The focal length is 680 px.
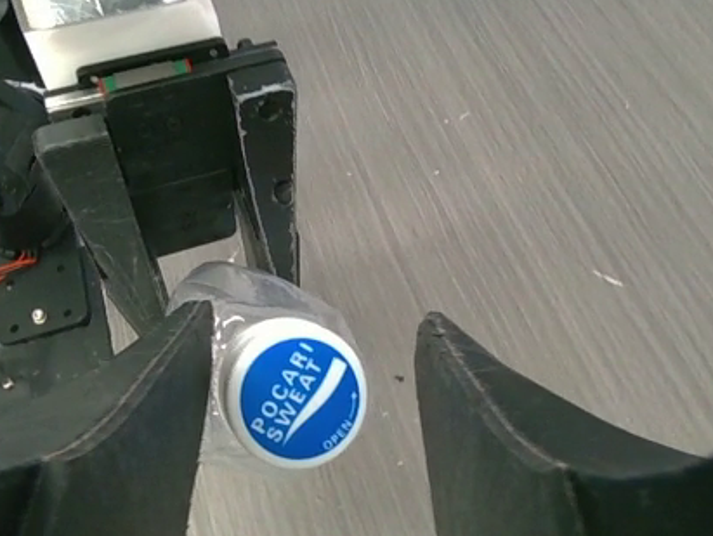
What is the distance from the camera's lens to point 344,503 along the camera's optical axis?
452mm

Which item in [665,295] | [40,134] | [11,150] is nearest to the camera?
[40,134]

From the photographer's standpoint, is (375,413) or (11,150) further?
(375,413)

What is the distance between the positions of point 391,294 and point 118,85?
13.25 inches

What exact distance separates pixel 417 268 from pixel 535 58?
249mm

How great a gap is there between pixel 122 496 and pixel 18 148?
0.41 m

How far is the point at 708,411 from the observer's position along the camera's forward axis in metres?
0.48

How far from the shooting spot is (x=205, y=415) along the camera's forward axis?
0.14 meters

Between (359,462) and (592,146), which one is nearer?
(359,462)

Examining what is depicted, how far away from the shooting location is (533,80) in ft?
2.02

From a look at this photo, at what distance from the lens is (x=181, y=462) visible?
11.4 centimetres

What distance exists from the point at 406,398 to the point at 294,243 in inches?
10.28

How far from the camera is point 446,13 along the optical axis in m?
0.66

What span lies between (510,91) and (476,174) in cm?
9.9

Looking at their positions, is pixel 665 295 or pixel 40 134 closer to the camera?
pixel 40 134

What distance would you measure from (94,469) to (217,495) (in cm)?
40.7

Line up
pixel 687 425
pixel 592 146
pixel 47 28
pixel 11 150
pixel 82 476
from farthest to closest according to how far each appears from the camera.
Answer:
pixel 592 146
pixel 687 425
pixel 11 150
pixel 47 28
pixel 82 476

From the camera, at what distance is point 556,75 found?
620 mm

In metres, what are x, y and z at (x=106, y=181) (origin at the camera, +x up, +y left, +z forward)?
(0.028, 0.079, 0.211)

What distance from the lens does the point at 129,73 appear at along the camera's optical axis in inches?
8.35

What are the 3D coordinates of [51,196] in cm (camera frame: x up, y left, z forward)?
(5.4, 23.0, 49.9)

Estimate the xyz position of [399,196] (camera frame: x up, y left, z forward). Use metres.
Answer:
(0.059, -0.035, 0.559)

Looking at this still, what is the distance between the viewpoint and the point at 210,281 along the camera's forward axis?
21.6 cm
